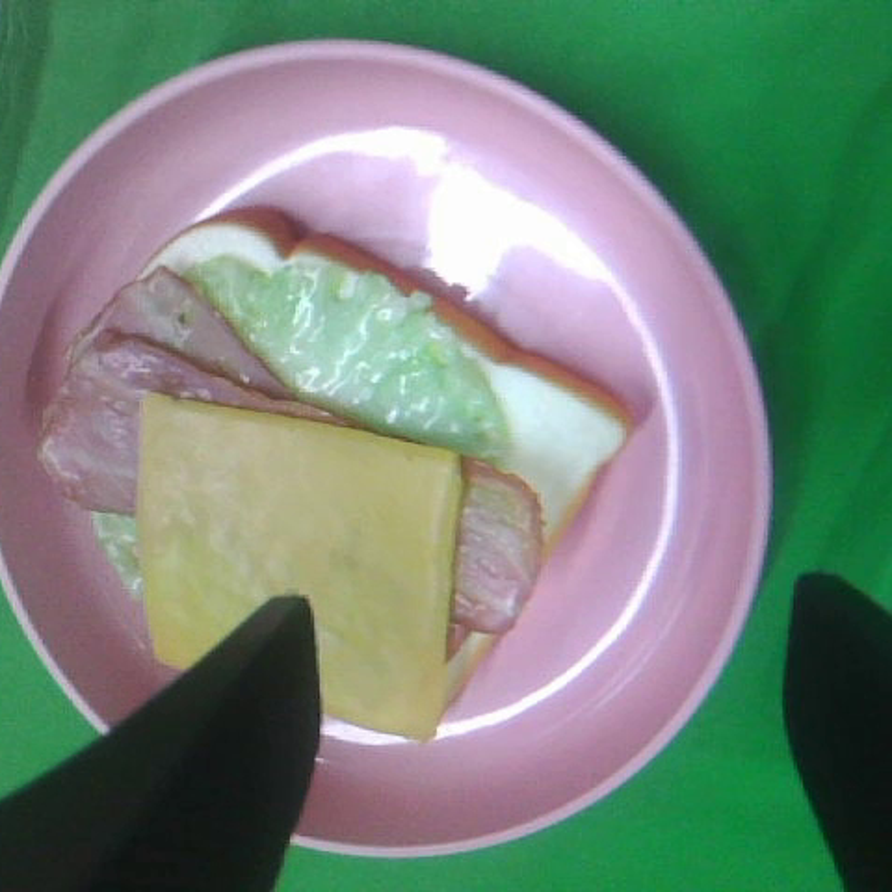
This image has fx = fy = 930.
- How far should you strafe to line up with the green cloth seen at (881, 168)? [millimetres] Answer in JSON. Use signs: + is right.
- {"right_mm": 89}
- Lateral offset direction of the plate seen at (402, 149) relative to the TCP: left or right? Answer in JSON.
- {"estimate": "left"}
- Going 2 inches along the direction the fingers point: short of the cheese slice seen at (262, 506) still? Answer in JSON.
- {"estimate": true}
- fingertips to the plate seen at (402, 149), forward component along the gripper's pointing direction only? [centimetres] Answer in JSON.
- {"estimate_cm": 14.7}
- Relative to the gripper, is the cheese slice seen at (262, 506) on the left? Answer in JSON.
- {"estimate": true}
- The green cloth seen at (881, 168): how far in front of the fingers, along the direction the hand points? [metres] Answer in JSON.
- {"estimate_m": 0.137}
